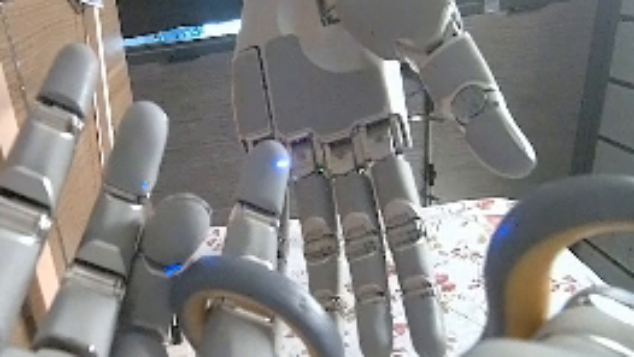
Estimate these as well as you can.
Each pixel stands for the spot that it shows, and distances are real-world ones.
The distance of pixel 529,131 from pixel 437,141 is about 35 centimetres.
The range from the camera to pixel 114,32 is 79 centimetres.
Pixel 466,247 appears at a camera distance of 126 centimetres.
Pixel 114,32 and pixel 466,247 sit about 85 centimetres from each other.
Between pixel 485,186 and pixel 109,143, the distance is 200 centimetres.
